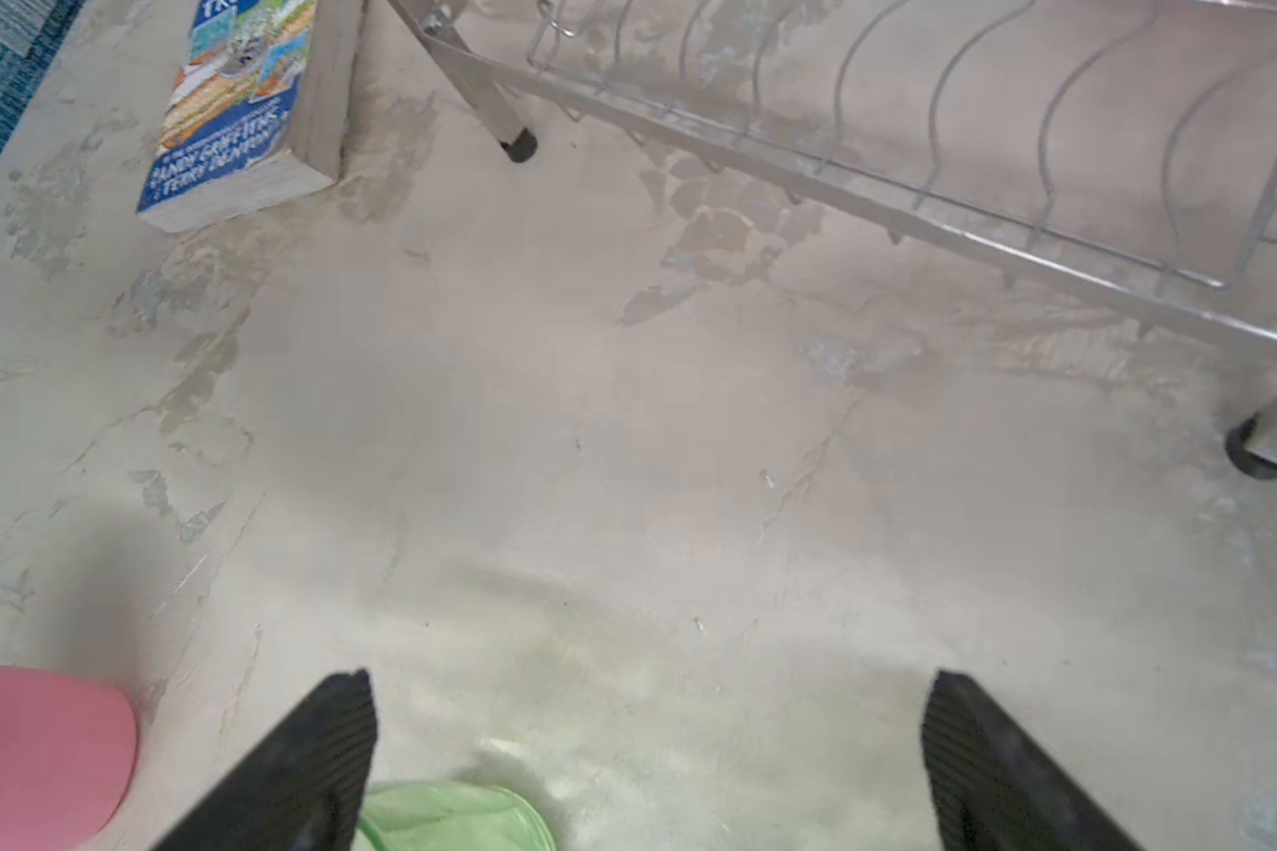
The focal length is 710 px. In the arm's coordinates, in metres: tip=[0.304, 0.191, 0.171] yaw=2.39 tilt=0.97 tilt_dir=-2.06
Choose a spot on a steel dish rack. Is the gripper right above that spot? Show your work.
Steel dish rack: at (939, 59)
Spot straight below the gripper: (817, 704)
Gap right in the image ≈ 0.076 m
Gap up in the image ≈ 0.223 m
Image right, in the arm's axes = (cos(yaw), sin(yaw)) = (cos(2.39), sin(2.39)) = (-0.731, 0.683)
Image up, in the arm's axes = (-sin(yaw), cos(yaw)) = (-0.683, -0.731)
Move = gap right * image right + gap up * image up = 0.076 * (-0.731, 0.683) + 0.223 * (-0.683, -0.731) = (-0.208, -0.111) m
New position = tip + move = (0.304, 0.191) + (-0.208, -0.111) = (0.096, 0.080) m
Length of the move = sqrt((-0.208)^2 + (-0.111)^2) = 0.236 m
Lined up (within 0.02 m)? 0.236 >= 0.02, so no
